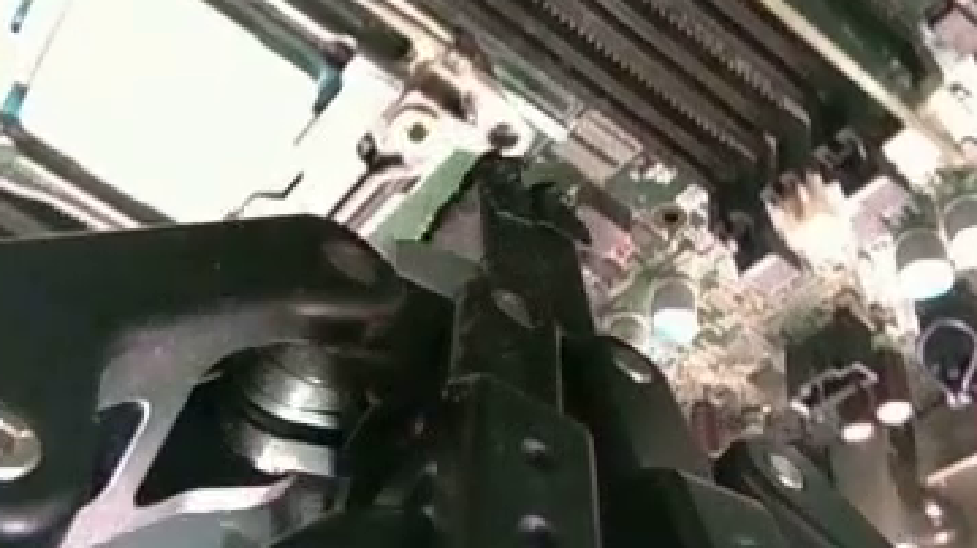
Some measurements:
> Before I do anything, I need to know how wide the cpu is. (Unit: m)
0.040 m
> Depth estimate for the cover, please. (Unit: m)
0.167 m
